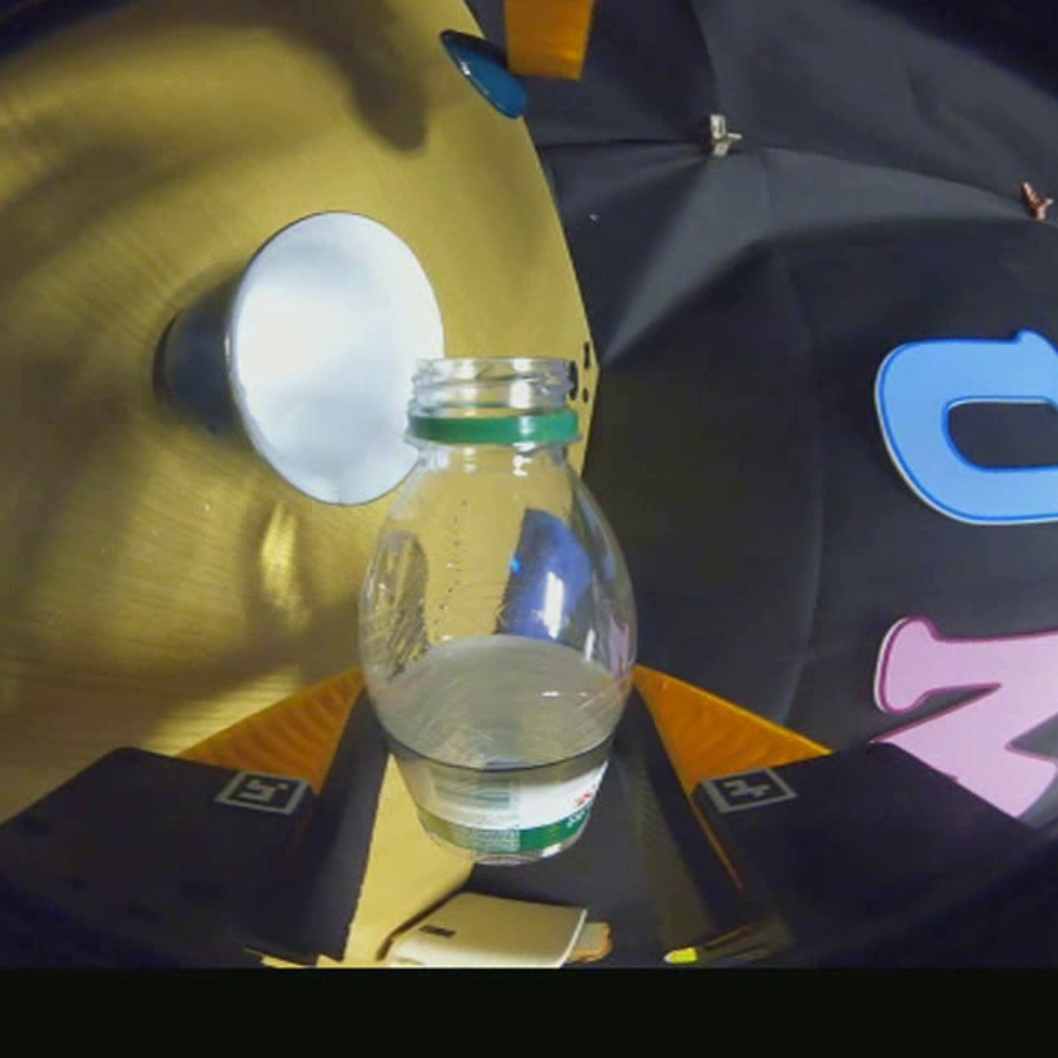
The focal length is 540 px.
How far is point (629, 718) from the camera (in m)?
0.11
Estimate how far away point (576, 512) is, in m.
0.10
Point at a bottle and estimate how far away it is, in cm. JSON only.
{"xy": [500, 601], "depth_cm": 9.8}
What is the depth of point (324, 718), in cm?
10.9
